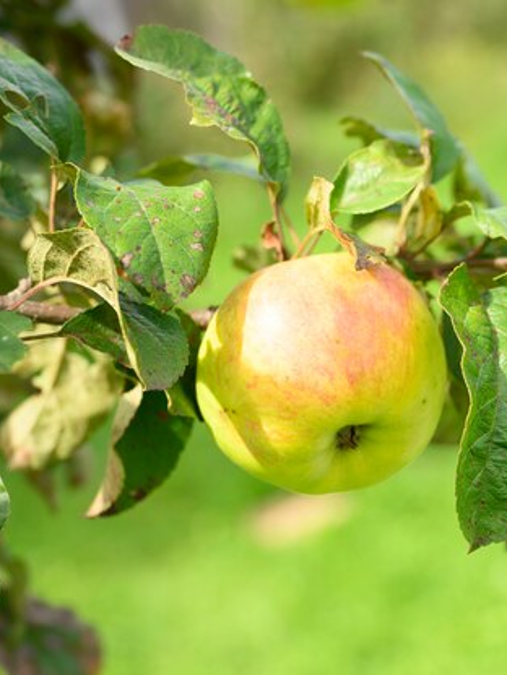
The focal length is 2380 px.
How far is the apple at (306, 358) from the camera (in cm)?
64.8
